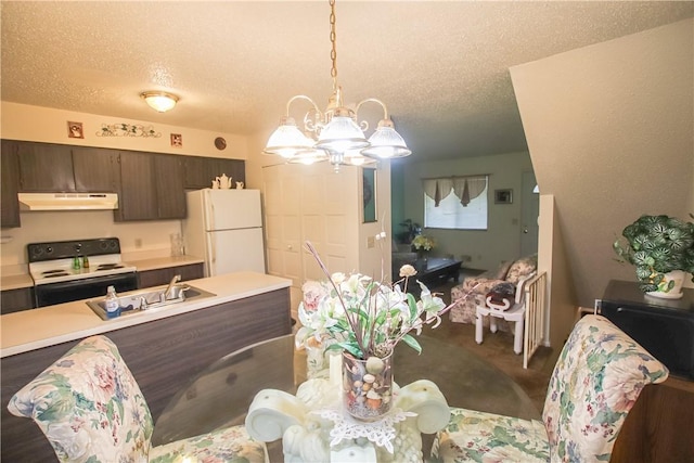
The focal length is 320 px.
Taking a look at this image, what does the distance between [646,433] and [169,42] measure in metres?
3.16

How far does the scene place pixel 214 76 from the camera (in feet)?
7.52

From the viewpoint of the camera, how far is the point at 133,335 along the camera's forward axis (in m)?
1.86

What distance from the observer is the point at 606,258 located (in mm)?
3209

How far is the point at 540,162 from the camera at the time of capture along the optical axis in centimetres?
270

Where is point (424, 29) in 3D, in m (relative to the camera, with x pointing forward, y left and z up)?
(1.72, -0.41, 1.07)

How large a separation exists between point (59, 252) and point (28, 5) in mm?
2562

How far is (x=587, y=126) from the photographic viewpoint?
228 centimetres

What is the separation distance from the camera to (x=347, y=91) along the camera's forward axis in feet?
8.60

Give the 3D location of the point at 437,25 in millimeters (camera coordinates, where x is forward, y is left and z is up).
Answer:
(1679, -470, 1069)

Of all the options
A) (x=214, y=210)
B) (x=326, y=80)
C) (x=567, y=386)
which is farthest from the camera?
(x=214, y=210)

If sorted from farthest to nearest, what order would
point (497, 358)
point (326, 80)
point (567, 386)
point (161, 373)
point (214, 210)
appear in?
point (214, 210) > point (497, 358) > point (326, 80) > point (161, 373) > point (567, 386)

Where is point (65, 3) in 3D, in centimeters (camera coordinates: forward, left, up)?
(146, 127, 103)

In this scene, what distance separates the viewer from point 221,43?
1835 millimetres

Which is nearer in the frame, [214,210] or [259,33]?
[259,33]

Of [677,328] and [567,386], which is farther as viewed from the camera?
[677,328]

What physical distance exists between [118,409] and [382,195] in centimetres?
289

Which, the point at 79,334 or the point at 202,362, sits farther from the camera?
the point at 202,362

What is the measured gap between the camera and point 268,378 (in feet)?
5.74

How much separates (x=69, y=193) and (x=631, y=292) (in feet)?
15.1

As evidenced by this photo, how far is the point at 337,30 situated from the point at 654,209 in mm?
2827

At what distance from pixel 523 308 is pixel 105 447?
3144 millimetres

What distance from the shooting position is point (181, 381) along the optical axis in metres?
2.08
